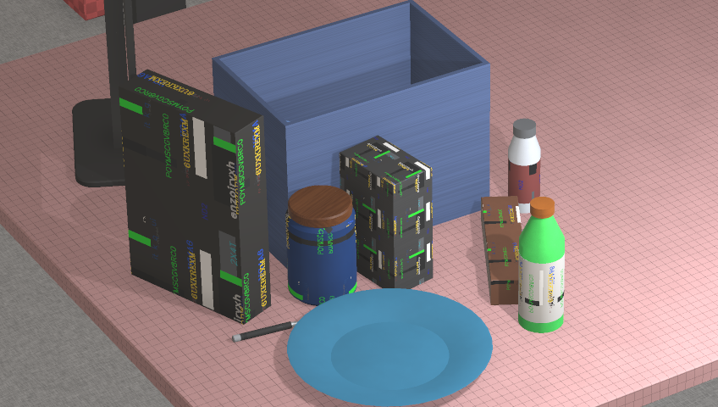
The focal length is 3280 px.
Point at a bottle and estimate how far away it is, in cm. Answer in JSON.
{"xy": [541, 270], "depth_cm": 404.6}
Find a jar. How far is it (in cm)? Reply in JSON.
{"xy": [321, 244], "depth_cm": 409.9}
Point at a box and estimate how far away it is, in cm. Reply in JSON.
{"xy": [389, 213], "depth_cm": 410.9}
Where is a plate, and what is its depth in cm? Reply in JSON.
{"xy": [389, 347], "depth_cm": 407.0}
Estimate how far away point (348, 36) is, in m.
4.34
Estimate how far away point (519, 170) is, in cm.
429.6
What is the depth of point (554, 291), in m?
4.07
